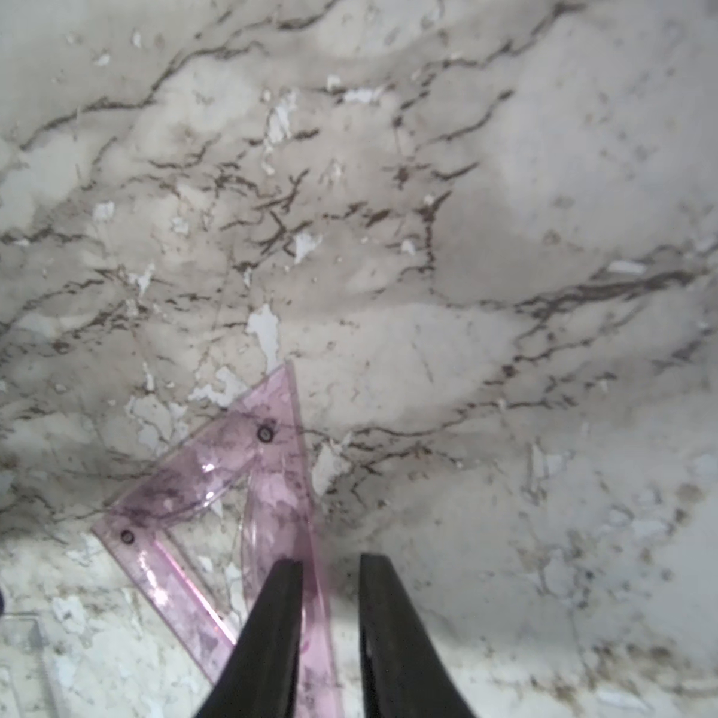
Please find the distance between the shorter pink ruler and the gripper's fingertips. I need it in cm. A rough figure will do. Number only.
4
